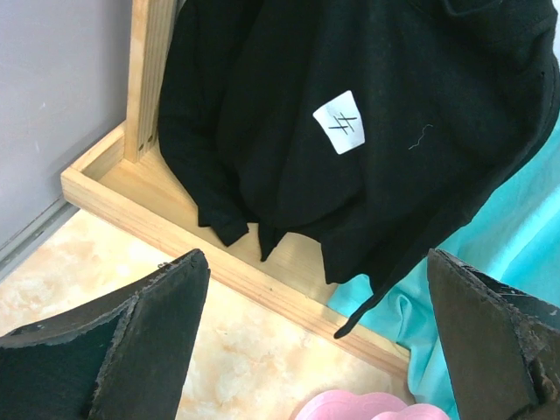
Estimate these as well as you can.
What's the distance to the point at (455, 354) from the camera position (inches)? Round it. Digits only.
4
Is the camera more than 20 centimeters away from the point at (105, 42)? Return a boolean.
True
